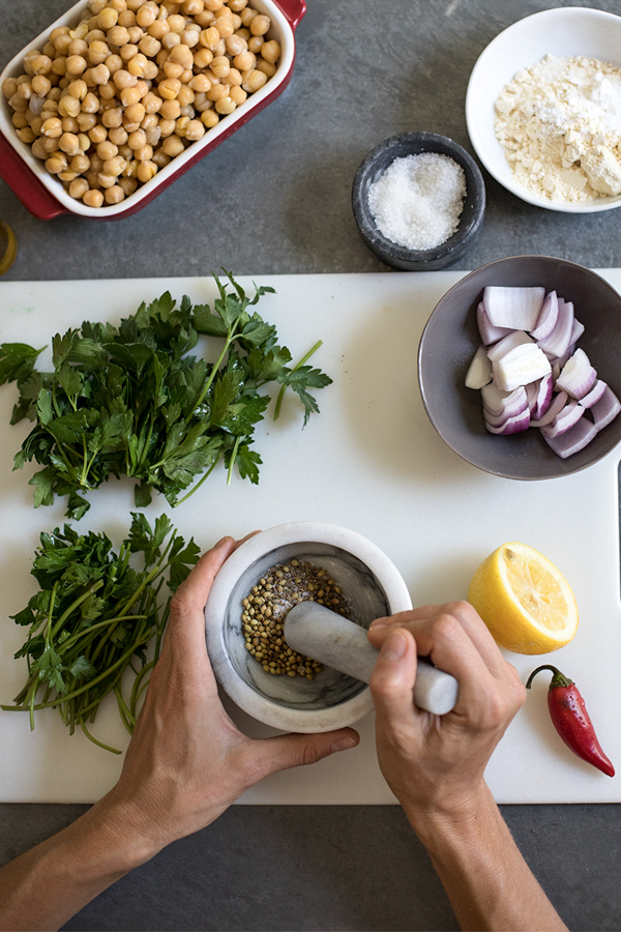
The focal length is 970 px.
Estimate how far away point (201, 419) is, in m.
0.591
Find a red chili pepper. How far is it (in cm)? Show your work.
Pixel: (572, 719)
Edge pixels: (542, 666), (609, 776)
Span in the image = √((609 − 542)² + (776 − 666)²) = 129 px
Real span ≈ 7.6 cm
Depth = focal length × real span / span in the image = 970 × 7.6 / 129 = 57.1 cm
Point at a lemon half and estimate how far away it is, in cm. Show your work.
Pixel: (524, 600)
Edge pixels: (488, 557), (563, 646)
Span in the image = √((563 − 488)² + (646 − 557)²) = 116 px
Real span ≈ 6.7 cm
Depth = focal length × real span / span in the image = 970 × 6.7 / 116 = 56.0 cm
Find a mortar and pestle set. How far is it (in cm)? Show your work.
Pixel: (313, 632)
Edge pixels: (228, 561), (439, 715)
Span in the image = √((439 − 228)² + (715 − 561)²) = 261 px
Real span ≈ 14.4 cm
Depth = focal length × real span / span in the image = 970 × 14.4 / 261 = 53.5 cm
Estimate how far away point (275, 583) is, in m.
0.555
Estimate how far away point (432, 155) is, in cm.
60.7
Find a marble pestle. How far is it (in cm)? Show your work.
Pixel: (360, 653)
Edge pixels: (286, 618), (455, 701)
Span in the image = √((455 − 286)² + (701 − 618)²) = 188 px
Real span ≈ 9.7 cm
Depth = focal length × real span / span in the image = 970 × 9.7 / 188 = 50.0 cm
